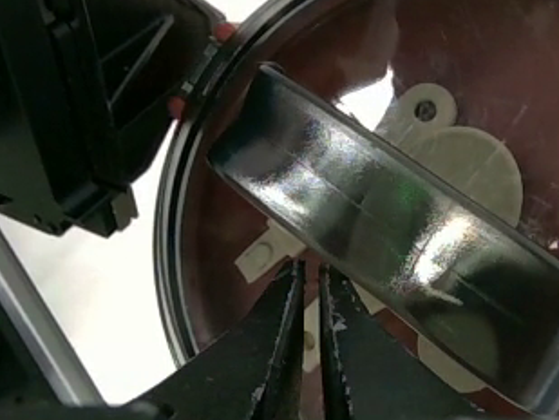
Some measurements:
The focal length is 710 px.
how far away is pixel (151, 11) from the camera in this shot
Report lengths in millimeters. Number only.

186

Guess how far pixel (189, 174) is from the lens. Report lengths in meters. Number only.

0.186

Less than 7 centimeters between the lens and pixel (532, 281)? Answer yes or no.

no

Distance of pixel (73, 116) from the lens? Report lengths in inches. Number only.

5.8

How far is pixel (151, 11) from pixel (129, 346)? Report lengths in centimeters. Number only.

24.7

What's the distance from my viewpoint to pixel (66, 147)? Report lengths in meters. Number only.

0.146

